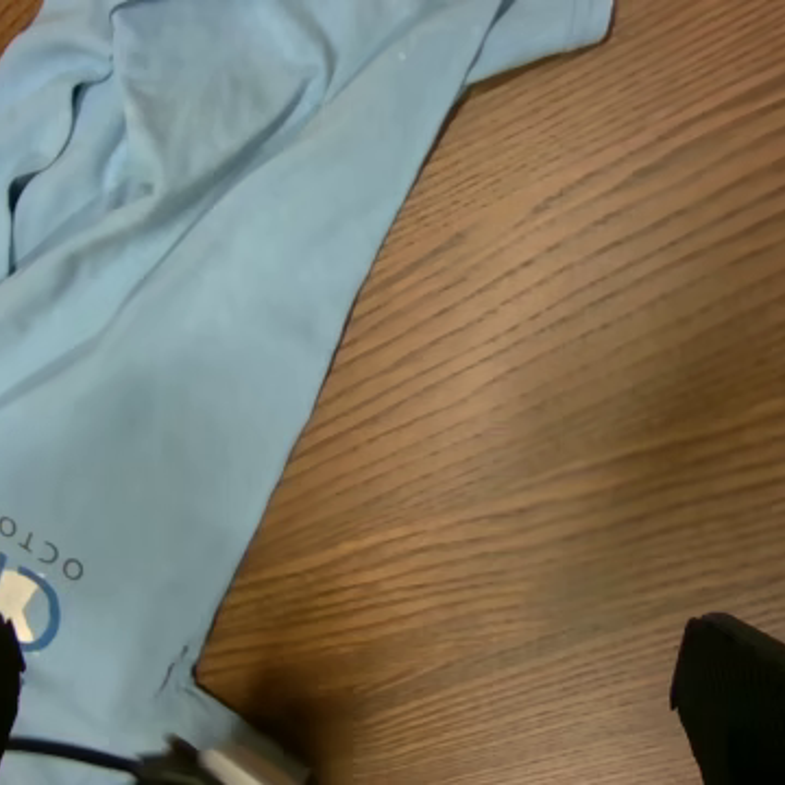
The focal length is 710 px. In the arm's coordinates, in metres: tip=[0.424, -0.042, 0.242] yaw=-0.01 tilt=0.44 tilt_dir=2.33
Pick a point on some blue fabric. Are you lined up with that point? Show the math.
Blue fabric: pixel (20, 465)
Spot straight below the gripper: (518, 405)
Offset right in the picture ≈ -0.299 m
Offset up in the picture ≈ -0.052 m
Picture right, in the arm's axes = (cos(yaw), sin(yaw)) = (cos(-0.01), sin(-0.01)) = (1.000, -0.010)
Picture up, in the arm's axes = (-sin(yaw), cos(yaw)) = (0.010, 1.000)
Move = offset right · picture right + offset up · picture up = -0.299 · (1.000, -0.010) + (-0.052) · (0.010, 1.000) = (-0.300, -0.049) m
Target = tip + move = (0.424, -0.042) + (-0.300, -0.049) = (0.124, -0.091) m
Distance to move = √((-0.300)² + (-0.049)²) = 0.304 m
Lined up (within 0.02 m)? 0.304 ≥ 0.02, so no
